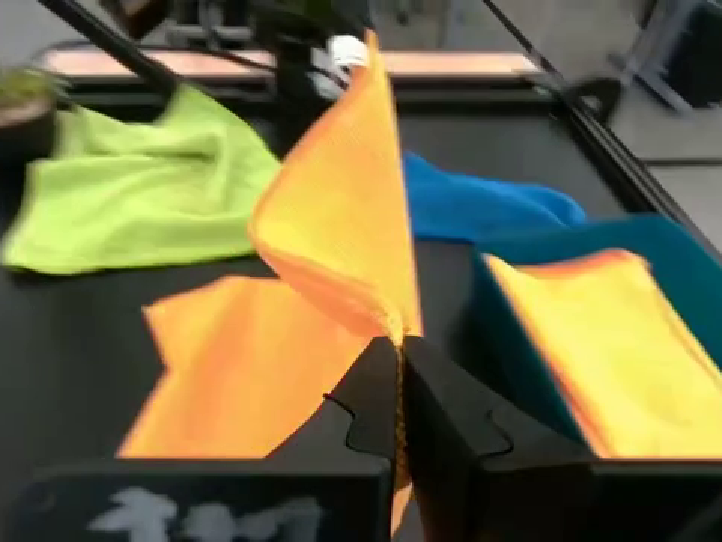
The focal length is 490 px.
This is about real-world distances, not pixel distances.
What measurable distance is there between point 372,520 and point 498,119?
663 mm

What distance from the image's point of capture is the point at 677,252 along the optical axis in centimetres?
41.4

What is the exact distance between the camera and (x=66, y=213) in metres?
0.444

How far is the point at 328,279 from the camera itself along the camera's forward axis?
13.6 cm

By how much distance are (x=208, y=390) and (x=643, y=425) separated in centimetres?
28.0

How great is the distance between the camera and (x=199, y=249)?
0.434 m

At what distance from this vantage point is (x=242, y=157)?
515 millimetres

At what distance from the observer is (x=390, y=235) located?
13.8cm

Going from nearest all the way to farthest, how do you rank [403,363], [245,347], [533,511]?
[533,511], [403,363], [245,347]

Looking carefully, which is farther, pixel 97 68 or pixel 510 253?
pixel 97 68

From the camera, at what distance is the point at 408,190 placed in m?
0.471

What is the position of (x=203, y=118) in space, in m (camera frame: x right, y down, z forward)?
(-0.177, -0.171, 0.544)

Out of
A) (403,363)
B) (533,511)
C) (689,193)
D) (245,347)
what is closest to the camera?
(533,511)

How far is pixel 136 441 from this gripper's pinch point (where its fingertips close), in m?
0.270

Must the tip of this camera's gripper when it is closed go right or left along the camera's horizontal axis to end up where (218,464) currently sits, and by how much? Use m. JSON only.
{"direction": "left", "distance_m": 0.018}

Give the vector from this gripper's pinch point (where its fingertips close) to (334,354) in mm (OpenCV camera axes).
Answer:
(-28, 45, 264)

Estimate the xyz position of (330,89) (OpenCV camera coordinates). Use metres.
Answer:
(-0.038, -0.222, 0.599)

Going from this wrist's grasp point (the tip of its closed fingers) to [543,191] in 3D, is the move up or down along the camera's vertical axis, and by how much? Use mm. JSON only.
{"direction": "up", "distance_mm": 97}

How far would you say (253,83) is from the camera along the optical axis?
624mm

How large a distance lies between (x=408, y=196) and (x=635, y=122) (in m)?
2.273

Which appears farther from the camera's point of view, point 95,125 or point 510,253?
point 95,125

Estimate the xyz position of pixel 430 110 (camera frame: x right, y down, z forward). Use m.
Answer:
(0.091, -0.208, 0.639)

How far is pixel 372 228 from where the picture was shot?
0.139 m

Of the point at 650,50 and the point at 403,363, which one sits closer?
the point at 403,363

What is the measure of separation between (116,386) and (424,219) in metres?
0.298

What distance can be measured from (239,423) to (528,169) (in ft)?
1.394

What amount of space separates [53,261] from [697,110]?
9.385 ft
